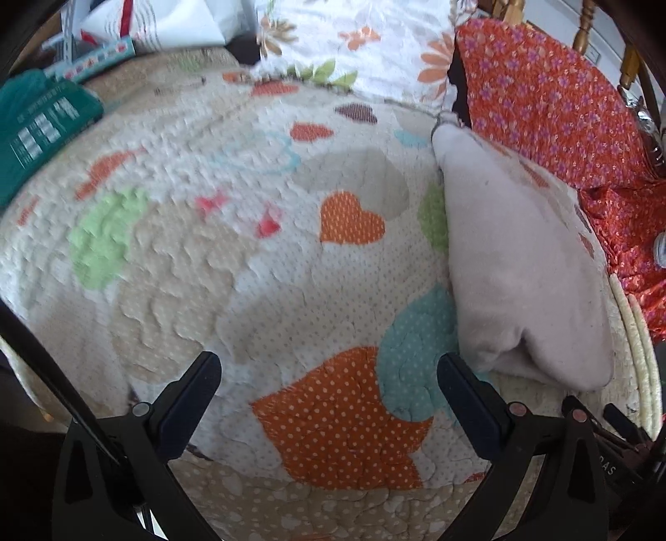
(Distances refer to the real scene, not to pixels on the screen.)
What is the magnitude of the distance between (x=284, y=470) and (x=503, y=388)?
14.5cm

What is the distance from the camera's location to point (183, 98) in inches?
11.60

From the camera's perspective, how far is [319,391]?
12.3 centimetres

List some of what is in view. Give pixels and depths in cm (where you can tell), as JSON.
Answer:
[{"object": "large orange dotted heart", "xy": [345, 420], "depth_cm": 11.6}, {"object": "teal box", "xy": [37, 129]}]

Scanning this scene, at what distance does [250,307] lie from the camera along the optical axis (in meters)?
0.139

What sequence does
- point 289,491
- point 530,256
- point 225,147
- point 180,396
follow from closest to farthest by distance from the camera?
point 180,396, point 289,491, point 530,256, point 225,147

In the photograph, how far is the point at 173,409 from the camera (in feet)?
0.208

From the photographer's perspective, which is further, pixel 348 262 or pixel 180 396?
pixel 348 262

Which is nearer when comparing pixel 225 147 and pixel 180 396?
pixel 180 396

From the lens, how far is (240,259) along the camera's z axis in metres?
0.154

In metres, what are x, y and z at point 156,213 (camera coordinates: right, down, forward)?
(-0.134, -0.051, 0.160)

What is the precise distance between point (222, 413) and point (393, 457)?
0.303 feet

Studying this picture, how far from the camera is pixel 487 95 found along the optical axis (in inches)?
15.49

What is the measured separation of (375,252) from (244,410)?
0.435 ft

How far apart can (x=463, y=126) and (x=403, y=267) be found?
446 millimetres

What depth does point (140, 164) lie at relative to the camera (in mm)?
190

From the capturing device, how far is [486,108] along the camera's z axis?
1.384 ft

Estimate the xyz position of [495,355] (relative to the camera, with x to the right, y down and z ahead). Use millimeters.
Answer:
(83, 38, 105)
